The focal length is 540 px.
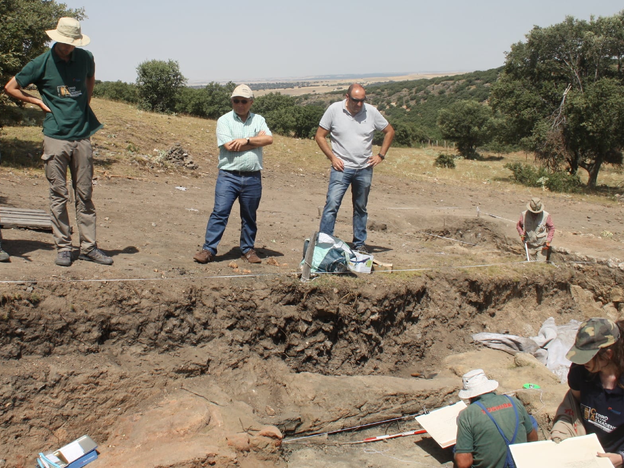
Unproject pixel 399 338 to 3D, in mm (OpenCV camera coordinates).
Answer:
(1064, 1269, 6588)

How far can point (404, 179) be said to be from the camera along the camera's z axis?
17.6m

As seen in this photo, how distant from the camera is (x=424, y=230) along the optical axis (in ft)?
36.4

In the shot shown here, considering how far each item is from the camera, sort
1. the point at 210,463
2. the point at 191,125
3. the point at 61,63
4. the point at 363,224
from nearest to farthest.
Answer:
the point at 210,463 < the point at 61,63 < the point at 363,224 < the point at 191,125

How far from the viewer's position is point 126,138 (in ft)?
50.8

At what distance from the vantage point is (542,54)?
64.4 ft

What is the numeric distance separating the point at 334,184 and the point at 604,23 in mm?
17089

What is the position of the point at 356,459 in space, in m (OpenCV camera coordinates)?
(0.41, 2.06, 4.97)

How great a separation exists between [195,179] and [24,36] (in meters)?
4.62

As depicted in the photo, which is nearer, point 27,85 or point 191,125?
point 27,85

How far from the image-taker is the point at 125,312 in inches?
193

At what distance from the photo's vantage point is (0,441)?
413 centimetres

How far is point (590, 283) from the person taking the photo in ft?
29.4

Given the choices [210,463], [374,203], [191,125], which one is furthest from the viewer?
[191,125]

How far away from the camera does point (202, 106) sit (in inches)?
1287

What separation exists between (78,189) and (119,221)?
106 inches

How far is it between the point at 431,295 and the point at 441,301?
0.21m

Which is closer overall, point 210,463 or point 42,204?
point 210,463

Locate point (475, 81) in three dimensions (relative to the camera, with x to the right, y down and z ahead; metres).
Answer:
(23.60, -21.95, 77.45)

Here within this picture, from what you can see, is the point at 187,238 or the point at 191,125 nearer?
the point at 187,238

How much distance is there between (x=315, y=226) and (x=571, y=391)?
6.24m

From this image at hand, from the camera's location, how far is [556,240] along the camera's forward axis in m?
10.9

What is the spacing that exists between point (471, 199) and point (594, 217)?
315cm
